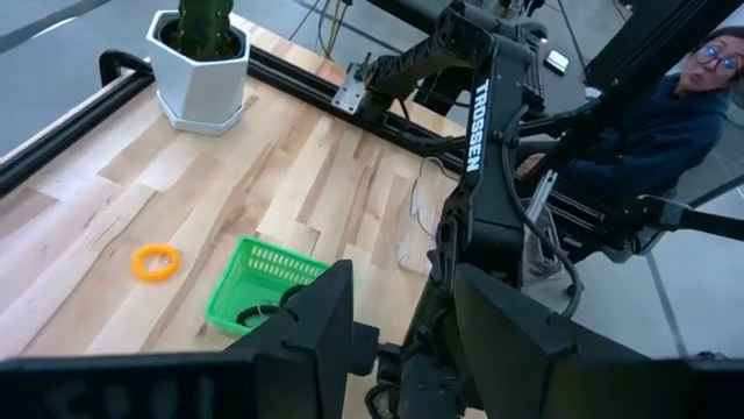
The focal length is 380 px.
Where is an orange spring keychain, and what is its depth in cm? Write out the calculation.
Position in the image: (156, 249)
Opposite edges: (155, 243), (155, 281)
Size in the image = 281 - 243 = 38 px
Real size ≈ 5.2 cm
Distance = focal length * real size / size in the image = 380 * 5.2 / 38 = 52.0 cm
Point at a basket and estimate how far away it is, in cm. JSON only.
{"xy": [264, 269], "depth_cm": 50.8}
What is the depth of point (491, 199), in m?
0.329
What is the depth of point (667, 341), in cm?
182.4
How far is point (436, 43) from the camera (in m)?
0.453
